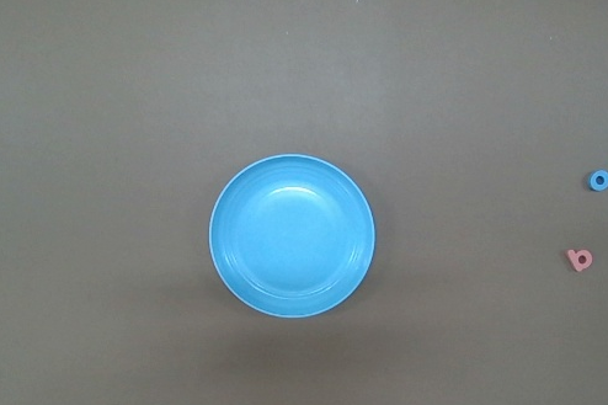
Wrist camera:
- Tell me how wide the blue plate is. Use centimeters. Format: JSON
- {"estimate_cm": 19.8}
